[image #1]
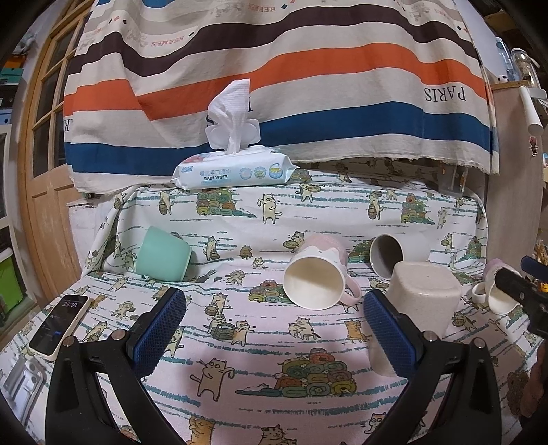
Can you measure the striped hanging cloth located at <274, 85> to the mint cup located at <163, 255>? It's about 15.3 in.
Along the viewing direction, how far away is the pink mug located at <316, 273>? It's 10.7 in away.
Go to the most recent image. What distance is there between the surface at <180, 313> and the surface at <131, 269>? I'd say 15.6 in.
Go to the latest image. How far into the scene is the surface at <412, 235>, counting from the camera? It's about 13.2 in away.
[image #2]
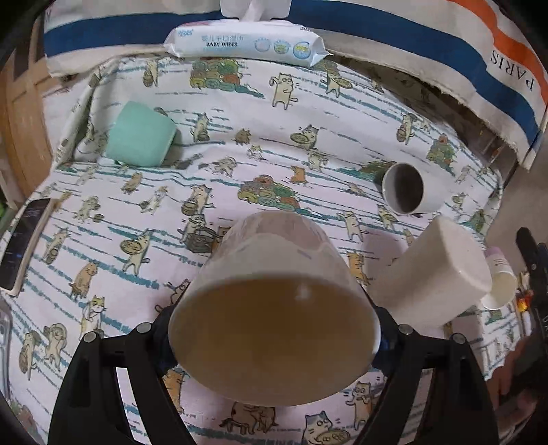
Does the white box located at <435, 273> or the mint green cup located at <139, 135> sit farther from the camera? That's the mint green cup.
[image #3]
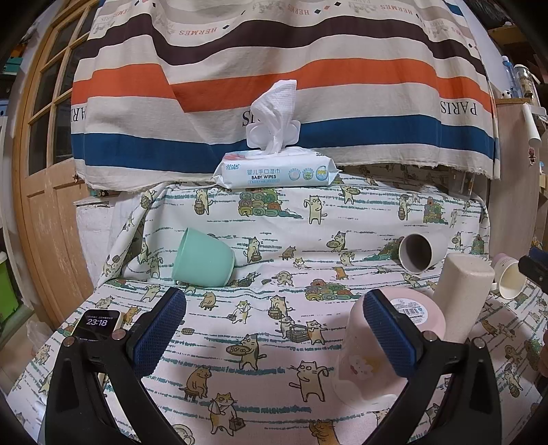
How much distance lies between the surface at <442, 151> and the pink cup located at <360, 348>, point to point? About 21.5 in apart.
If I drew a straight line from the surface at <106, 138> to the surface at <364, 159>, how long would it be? roughly 21.2 in
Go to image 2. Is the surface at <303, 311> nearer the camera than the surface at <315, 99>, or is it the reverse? The surface at <303, 311> is in front.
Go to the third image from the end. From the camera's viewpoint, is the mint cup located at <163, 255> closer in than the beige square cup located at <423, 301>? no
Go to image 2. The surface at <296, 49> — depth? It's about 7.7 in away.
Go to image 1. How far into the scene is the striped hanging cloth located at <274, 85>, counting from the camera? That's 14.0 in.
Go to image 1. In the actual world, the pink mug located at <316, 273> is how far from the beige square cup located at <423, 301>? Somewhere around 6.2 in.
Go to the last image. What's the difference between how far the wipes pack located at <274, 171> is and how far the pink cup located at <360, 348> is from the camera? It's 8.8 in farther away.
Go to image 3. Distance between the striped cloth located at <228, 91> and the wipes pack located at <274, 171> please My estimate is 7.4 in.
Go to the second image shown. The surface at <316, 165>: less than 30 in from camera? yes
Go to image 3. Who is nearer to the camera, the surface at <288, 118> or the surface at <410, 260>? Should be the surface at <288, 118>.
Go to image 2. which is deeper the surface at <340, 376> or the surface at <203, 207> The surface at <203, 207> is deeper.
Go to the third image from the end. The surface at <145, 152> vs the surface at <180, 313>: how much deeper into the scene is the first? By about 10.0 in.
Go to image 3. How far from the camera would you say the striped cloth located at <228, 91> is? Roughly 13.1 in from the viewpoint.
